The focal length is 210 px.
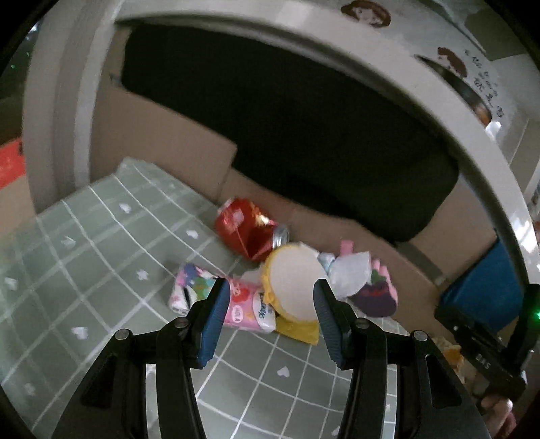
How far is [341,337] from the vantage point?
6.9 centimetres

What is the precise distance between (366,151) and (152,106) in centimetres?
38.1

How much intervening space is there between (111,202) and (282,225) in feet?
0.825

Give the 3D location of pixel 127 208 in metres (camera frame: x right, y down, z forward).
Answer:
(-0.198, -0.026, 0.236)

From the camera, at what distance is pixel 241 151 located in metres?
0.291

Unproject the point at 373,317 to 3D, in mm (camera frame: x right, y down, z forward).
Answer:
(183, 161, 316)

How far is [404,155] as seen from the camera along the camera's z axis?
0.209 m

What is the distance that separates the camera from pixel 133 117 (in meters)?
0.325

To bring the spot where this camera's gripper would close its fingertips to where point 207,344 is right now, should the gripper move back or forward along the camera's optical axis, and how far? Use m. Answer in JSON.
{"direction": "back", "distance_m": 0.059}

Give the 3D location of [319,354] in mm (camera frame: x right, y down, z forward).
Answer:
(61, 160, 221)

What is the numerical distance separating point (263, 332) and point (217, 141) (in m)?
0.274

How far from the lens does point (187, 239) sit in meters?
0.260

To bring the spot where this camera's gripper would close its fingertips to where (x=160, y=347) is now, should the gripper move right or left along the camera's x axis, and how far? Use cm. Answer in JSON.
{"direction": "left", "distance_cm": 4.0}

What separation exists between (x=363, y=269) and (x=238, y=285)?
0.182 metres

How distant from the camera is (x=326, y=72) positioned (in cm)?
20.0

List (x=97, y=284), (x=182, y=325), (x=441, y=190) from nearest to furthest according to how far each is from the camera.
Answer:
(x=182, y=325), (x=97, y=284), (x=441, y=190)

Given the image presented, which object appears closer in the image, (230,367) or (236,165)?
(230,367)

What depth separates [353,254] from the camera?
0.298 m

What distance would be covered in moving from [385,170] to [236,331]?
0.256 metres

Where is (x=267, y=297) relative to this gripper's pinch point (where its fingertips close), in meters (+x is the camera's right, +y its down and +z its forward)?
(-0.004, 0.040, 0.083)

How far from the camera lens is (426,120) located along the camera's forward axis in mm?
189

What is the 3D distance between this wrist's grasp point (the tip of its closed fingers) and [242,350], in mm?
111

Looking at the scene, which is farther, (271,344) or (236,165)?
(236,165)

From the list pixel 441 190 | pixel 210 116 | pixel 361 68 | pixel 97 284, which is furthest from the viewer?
pixel 210 116

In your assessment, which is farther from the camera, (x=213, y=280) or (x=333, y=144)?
(x=333, y=144)

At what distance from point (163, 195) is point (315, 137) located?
239 millimetres

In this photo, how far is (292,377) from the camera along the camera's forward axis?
7.24 inches
